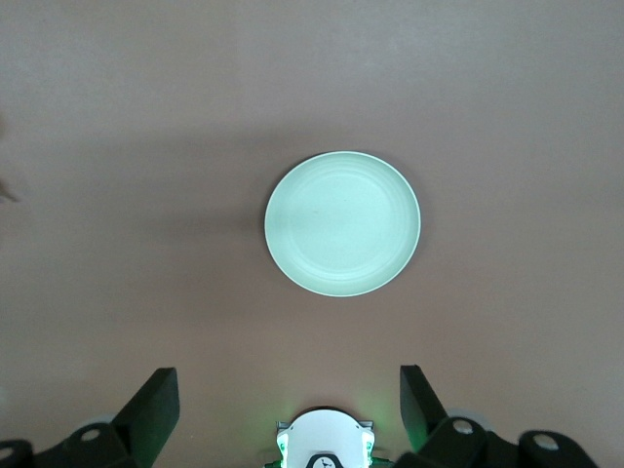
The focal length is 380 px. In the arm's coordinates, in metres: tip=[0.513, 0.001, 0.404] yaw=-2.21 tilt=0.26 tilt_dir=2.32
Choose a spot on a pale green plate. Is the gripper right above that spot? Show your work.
Pale green plate: pixel (343, 216)
Where the gripper would land: (316, 174)
Offset right in the picture ≈ 0.040 m
Offset up in the picture ≈ -0.064 m
Picture right, in the arm's axes = (cos(yaw), sin(yaw)) = (cos(-2.21), sin(-2.21)) = (-0.597, -0.803)
Picture up, in the arm's axes = (-sin(yaw), cos(yaw)) = (0.803, -0.597)
Move = offset right × picture right + offset up × picture up = 0.040 × (-0.597, -0.803) + (-0.064) × (0.803, -0.597) = (-0.075, 0.006) m
Goal = tip + move = (0.513, 0.001) + (-0.075, 0.006) = (0.438, 0.007) m
Distance to move = √((-0.075)² + 0.006²) = 0.075 m
Lined up (within 0.02 m)? 0.075 ≥ 0.02, so no
